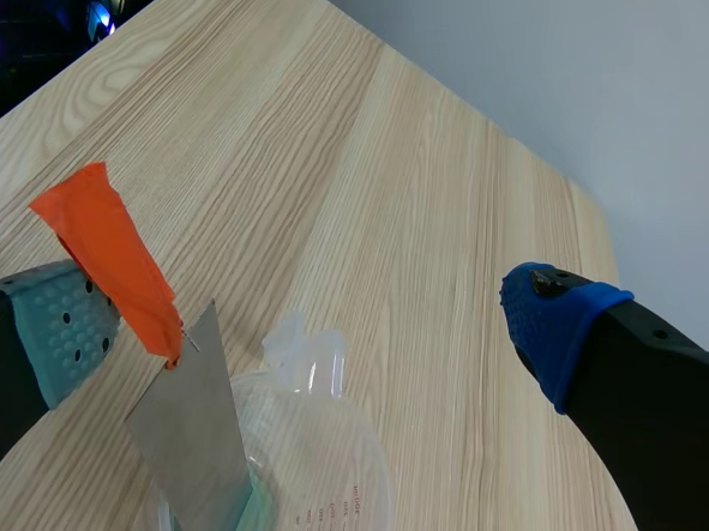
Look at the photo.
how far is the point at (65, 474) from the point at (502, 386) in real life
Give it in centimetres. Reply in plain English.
~30.7 cm
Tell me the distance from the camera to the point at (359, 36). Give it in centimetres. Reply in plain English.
The camera is 56.1 cm from the point at (359, 36).
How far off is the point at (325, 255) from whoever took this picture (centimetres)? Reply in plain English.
Depth: 35.8 cm.
